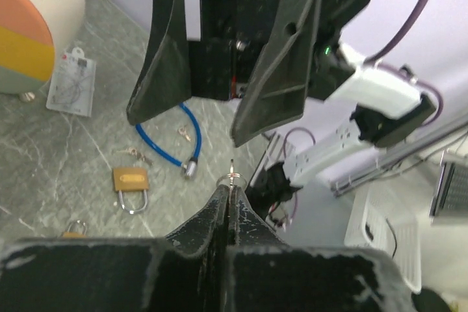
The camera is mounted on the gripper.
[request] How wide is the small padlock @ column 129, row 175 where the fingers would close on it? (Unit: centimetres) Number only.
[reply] 6.0
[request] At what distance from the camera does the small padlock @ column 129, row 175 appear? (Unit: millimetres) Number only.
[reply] 577
